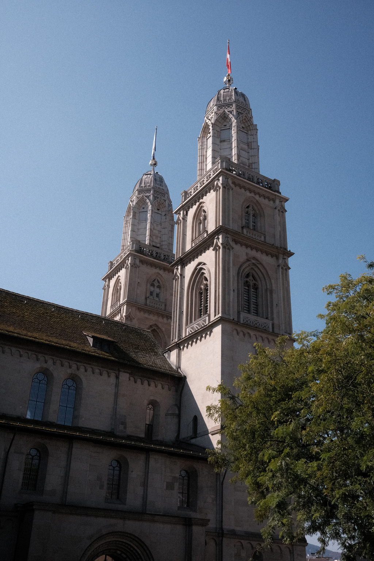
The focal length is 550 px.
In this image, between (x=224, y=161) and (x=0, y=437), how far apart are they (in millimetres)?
25454

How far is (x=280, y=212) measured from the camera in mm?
42375

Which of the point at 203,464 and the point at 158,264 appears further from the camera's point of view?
the point at 158,264

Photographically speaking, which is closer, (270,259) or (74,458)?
(74,458)

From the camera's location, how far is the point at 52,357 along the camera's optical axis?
30.6 meters

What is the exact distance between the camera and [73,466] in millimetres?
25453

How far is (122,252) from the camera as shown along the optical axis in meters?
54.9

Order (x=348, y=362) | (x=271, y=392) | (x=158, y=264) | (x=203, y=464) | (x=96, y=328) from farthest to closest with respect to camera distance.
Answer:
(x=158, y=264) > (x=96, y=328) > (x=203, y=464) > (x=271, y=392) > (x=348, y=362)

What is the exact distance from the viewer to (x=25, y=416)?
2848 cm

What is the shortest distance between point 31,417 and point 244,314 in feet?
47.8

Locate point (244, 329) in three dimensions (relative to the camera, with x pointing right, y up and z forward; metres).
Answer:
(3.68, -3.12, 34.88)

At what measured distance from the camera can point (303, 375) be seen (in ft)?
73.4

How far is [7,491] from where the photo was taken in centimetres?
2375

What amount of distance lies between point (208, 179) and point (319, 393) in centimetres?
2668

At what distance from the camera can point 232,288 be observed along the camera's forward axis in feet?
118

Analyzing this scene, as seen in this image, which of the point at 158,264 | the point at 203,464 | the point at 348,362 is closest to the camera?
the point at 348,362

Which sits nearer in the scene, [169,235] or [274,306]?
[274,306]

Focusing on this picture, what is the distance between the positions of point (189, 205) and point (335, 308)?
2487 centimetres

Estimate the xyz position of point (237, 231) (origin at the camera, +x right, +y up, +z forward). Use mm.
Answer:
(3507, 3380, 38062)

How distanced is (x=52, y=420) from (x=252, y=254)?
17709 mm

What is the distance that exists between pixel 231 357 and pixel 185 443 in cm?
596

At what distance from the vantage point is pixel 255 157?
44312mm

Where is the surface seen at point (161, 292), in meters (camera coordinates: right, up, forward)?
(-2.42, -1.11, 53.19)
